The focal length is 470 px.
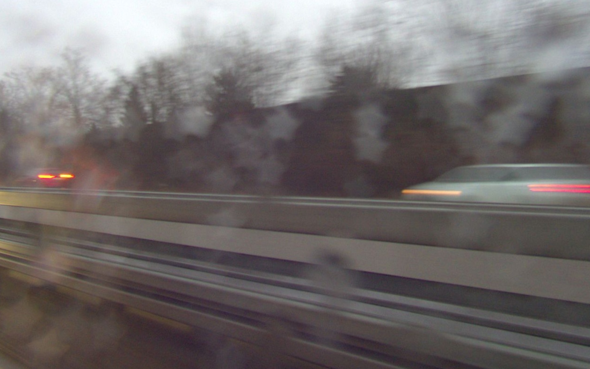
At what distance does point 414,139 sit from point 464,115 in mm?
3898

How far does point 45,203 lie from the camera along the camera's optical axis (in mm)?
4608

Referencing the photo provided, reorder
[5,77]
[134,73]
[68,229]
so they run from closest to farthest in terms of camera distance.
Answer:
[68,229], [134,73], [5,77]

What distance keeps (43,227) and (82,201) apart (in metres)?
8.68

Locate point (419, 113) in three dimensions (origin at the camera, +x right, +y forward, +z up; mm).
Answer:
(6374, 24668, 3598)

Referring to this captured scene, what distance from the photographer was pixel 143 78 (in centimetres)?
2992

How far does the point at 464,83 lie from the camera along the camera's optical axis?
22.8m

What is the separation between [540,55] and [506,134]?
357cm

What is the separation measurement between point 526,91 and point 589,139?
2988 mm

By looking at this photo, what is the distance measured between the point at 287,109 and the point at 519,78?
43.5 feet

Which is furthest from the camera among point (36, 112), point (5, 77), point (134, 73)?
point (5, 77)

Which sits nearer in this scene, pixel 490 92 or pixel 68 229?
pixel 68 229

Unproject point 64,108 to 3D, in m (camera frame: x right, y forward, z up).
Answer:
(-21.94, 42.45, 6.95)

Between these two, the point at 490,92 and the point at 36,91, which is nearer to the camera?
the point at 490,92

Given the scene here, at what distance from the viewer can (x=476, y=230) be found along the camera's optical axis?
2.23m

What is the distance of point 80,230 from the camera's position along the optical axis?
10.9 m

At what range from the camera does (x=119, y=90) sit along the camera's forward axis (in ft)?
105

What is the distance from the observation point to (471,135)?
74.8 feet

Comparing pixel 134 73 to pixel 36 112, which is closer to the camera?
pixel 134 73

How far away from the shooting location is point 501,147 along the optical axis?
2144cm

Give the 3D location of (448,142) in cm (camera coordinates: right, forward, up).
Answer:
(590, 1865, 158)

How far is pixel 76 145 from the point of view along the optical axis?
3934 cm

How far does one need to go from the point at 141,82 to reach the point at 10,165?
22.0 m
